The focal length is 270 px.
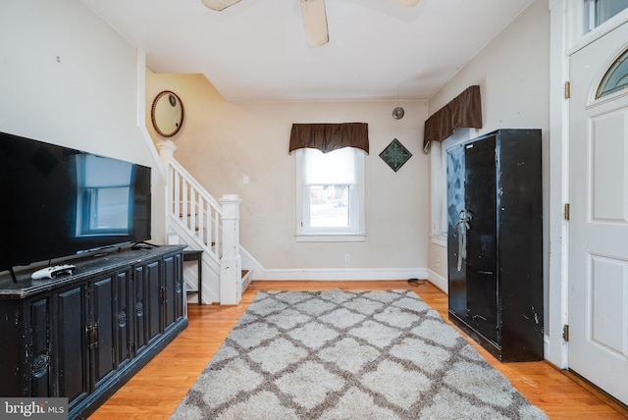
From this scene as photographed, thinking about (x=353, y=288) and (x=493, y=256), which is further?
(x=353, y=288)

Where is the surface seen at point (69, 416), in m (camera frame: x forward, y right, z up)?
(1.36, -1.23, -1.04)

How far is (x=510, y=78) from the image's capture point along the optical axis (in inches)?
92.6

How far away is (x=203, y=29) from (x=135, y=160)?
4.42 ft

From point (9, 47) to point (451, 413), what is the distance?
323 cm

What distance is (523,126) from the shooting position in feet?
7.25

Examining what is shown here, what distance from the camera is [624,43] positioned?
1503mm

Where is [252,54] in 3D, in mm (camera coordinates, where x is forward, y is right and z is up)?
(2803, -633, 1604)

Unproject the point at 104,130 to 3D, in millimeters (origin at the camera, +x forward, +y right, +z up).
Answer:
(2262, -1744, 666)

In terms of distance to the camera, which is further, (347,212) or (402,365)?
(347,212)

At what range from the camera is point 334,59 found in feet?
9.49

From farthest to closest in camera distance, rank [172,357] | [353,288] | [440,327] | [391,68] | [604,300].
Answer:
[353,288], [391,68], [440,327], [172,357], [604,300]

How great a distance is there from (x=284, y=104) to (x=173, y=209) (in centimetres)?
217

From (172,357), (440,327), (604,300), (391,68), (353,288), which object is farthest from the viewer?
(353,288)

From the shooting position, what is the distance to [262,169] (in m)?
4.11

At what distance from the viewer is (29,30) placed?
5.55 ft

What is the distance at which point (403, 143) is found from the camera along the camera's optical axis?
4078 millimetres

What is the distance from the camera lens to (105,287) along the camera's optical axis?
5.43 ft

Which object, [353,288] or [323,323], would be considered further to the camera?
[353,288]

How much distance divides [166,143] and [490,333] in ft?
12.0

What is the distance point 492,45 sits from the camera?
8.45ft

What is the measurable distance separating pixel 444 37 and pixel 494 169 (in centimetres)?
140

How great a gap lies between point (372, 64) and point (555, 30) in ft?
5.14
